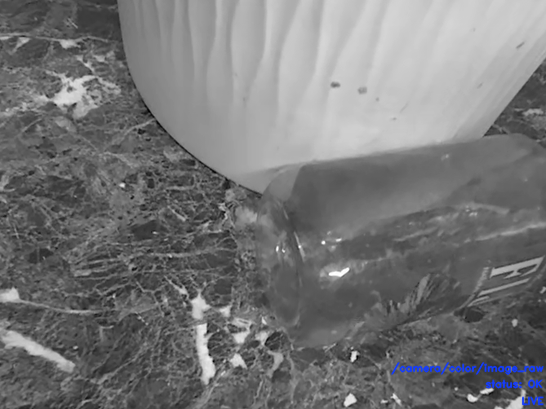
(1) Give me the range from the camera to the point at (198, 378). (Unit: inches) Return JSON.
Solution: {"answer_in": 8.9}
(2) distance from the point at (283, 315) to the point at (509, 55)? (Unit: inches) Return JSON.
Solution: {"answer_in": 5.2}
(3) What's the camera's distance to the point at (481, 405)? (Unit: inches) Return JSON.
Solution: {"answer_in": 9.5}
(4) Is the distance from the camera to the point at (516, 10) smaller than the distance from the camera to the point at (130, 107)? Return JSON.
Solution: {"answer": true}
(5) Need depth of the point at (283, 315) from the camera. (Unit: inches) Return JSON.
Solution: {"answer_in": 9.3}
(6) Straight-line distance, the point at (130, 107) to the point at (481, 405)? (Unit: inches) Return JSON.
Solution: {"answer_in": 8.9}
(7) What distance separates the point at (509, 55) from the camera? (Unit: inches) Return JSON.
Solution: {"answer_in": 8.7}
